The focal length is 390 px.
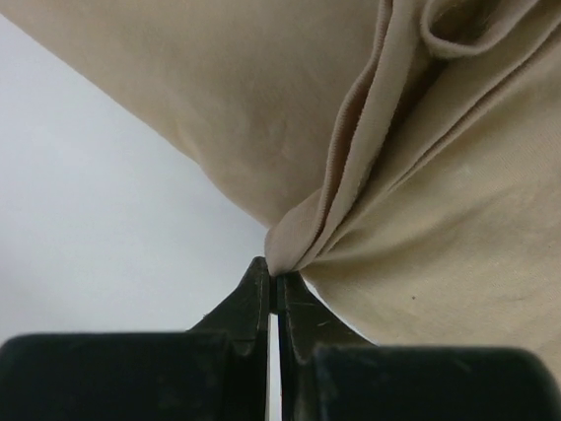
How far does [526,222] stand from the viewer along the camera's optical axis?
144 millimetres

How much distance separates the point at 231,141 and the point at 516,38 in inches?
4.11

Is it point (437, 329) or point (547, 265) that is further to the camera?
point (437, 329)

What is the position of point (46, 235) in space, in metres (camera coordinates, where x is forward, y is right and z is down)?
(0.250, -0.155, 0.016)

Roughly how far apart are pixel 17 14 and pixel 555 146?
227mm

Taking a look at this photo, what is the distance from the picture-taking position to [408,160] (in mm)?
132

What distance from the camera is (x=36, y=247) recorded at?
260 mm

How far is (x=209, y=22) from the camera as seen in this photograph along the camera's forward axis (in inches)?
5.70

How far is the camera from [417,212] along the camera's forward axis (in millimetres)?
147

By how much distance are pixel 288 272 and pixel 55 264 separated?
0.697ft

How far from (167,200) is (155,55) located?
76 mm

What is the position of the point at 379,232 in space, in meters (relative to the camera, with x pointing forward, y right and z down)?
(0.152, 0.039, 0.009)

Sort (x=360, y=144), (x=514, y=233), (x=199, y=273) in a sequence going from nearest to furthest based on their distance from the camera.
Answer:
1. (x=360, y=144)
2. (x=514, y=233)
3. (x=199, y=273)

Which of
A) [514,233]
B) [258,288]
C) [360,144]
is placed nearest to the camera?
[258,288]

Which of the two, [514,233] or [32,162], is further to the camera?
[32,162]

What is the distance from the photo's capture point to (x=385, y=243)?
0.155 metres

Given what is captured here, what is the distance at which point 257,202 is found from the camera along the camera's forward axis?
17.2 cm

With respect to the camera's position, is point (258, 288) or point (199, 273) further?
point (199, 273)

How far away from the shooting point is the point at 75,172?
8.52 inches

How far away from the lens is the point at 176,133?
172 mm

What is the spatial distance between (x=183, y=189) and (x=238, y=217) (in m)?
0.032

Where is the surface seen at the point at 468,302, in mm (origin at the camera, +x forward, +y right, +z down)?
(165, 81, 39)

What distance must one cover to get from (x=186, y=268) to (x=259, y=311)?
14.2 centimetres
